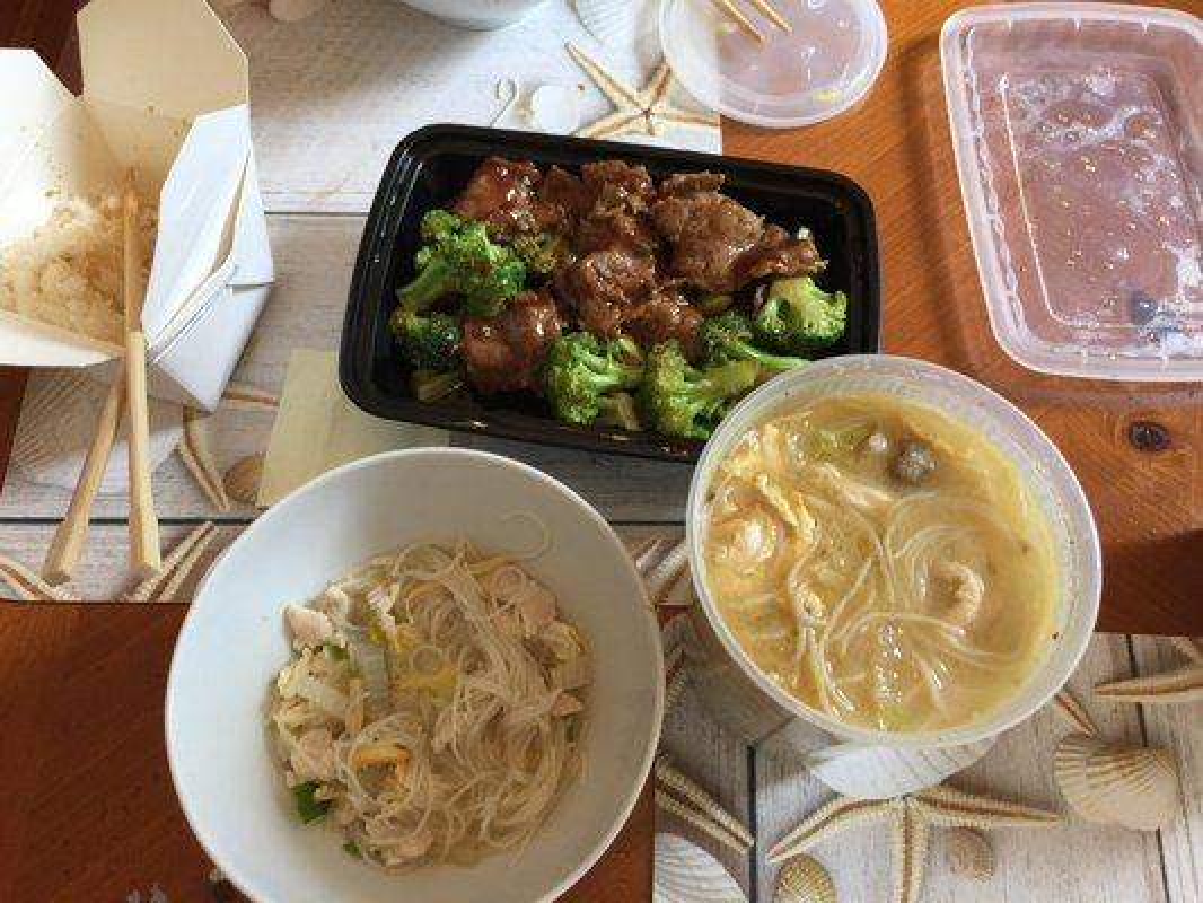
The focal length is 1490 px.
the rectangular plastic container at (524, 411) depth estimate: 62.9cm
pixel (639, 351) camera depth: 63.2cm
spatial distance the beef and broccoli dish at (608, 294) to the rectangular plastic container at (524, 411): 6.1cm
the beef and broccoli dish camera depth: 63.0cm
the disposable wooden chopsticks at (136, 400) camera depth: 56.5cm
